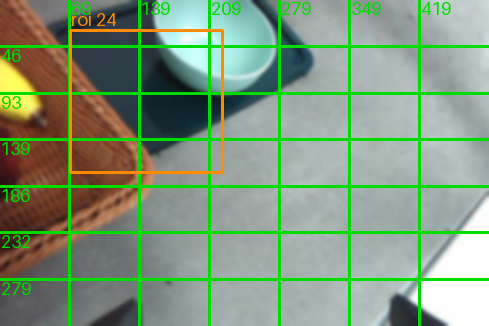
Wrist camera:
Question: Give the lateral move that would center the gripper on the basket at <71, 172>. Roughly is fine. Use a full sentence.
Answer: The lateral shift required before the jaws line up with the basket at <71, 172> is 0.16 m to the left.

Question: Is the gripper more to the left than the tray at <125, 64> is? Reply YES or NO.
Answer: NO.

